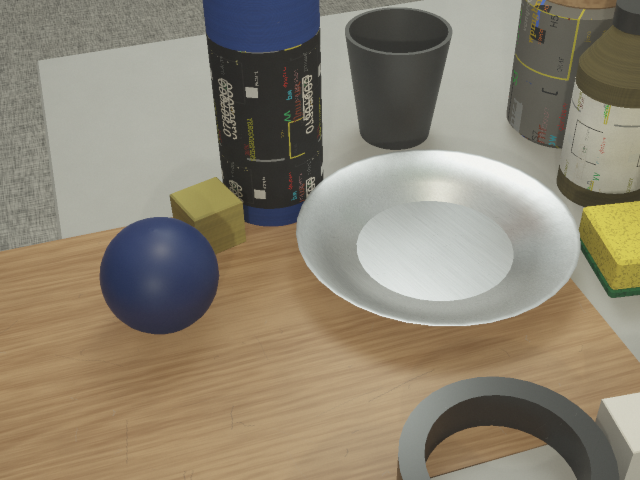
How far away from the viewer does the cup at (396, 78) sit? Report lengths in centimeters.
Answer: 59.6
What depth does the camera see the block at (211, 213) at? Report lengths in centimeters.
Answer: 53.0
Estimate how far from the lens the plate at (438, 237) is. Report lengths in centimeters.
Answer: 55.4
please estimate depth for the ball at (159, 275)
Report lengths in centimeters.
Answer: 45.4
